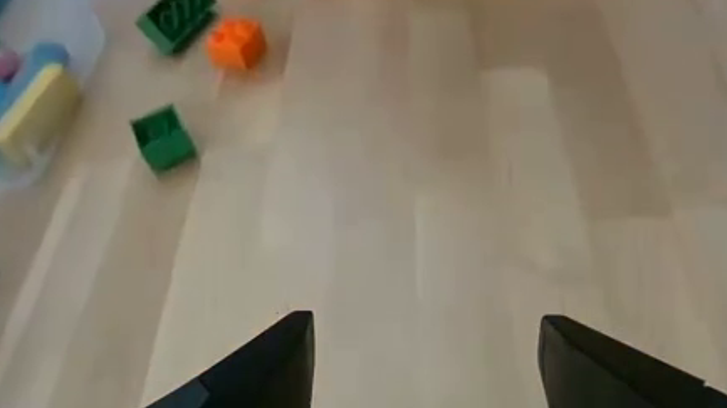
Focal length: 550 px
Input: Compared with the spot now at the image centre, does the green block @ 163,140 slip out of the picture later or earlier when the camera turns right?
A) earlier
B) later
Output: A
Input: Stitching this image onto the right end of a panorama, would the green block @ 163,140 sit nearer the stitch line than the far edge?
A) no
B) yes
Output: B
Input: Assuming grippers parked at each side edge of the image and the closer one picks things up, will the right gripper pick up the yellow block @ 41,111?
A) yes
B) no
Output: B
